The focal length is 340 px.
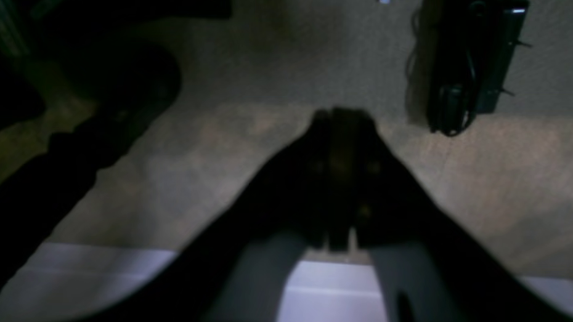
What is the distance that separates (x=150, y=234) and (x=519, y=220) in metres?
1.047

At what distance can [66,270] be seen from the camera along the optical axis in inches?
43.33

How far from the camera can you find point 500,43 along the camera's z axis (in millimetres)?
458

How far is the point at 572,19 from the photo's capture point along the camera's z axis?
0.467 metres

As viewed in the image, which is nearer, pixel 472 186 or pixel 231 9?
pixel 231 9

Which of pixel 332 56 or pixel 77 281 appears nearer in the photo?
pixel 332 56

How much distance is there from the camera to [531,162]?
25.69 inches

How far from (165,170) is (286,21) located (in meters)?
0.509

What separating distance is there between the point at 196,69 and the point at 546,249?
968 millimetres

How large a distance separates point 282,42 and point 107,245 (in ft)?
3.105

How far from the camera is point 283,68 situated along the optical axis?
0.642 m

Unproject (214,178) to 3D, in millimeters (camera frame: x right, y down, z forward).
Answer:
(-176, 43, 882)

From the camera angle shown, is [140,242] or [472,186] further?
[140,242]

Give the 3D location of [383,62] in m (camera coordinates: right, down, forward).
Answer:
(0.177, -0.180, 0.588)

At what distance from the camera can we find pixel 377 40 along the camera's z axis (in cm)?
56.5

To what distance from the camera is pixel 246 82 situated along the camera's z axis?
0.680 metres

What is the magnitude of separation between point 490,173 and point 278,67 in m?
0.515

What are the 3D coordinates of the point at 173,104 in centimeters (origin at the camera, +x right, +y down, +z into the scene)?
(-23.8, -12.2, 75.6)

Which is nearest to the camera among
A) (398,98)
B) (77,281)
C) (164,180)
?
(398,98)

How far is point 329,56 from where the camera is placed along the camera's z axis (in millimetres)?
605

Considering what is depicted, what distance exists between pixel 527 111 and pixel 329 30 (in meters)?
0.411

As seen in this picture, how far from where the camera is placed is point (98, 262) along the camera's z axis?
3.627 feet

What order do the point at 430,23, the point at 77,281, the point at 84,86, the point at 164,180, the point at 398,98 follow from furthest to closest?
1. the point at 77,281
2. the point at 164,180
3. the point at 84,86
4. the point at 398,98
5. the point at 430,23
